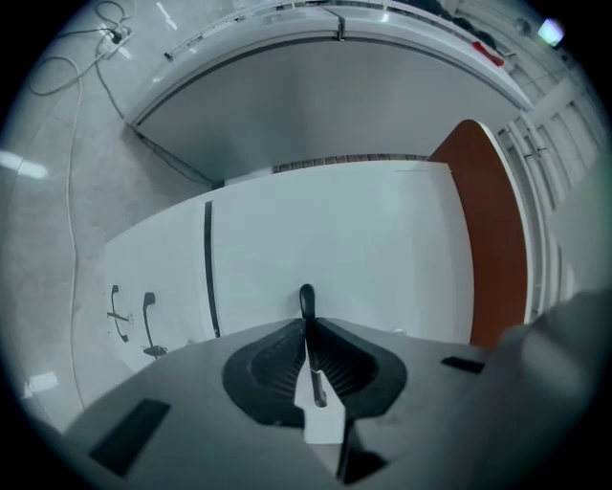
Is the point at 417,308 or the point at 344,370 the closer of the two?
the point at 344,370

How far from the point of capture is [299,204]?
0.13 m

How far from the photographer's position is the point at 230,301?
121 mm

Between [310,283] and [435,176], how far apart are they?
0.564ft

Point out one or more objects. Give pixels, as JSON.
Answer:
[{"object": "thin dark handle", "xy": [307, 297]}]

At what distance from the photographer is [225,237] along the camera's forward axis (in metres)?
0.13

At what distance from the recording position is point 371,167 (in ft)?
0.41

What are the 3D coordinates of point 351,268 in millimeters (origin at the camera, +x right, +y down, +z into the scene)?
(37, 19, 117)

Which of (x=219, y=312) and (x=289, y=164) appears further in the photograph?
(x=289, y=164)

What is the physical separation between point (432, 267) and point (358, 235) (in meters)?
0.08

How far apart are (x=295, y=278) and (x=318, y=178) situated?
0.09 metres

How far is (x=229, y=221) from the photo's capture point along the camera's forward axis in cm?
13.0

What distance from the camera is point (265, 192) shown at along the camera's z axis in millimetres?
130

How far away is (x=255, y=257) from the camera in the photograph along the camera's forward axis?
124 millimetres

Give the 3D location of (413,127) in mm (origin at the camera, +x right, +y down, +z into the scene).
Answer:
(426, -475, 401)

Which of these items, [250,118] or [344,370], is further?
[250,118]

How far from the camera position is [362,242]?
0.391 ft

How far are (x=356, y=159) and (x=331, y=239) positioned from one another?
759 millimetres
